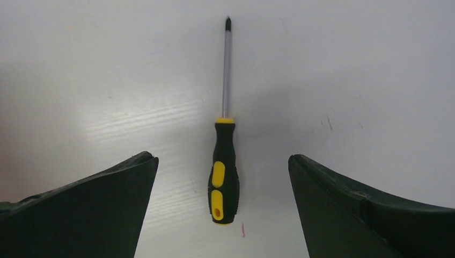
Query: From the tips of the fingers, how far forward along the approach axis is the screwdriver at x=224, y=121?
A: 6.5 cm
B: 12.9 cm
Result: A
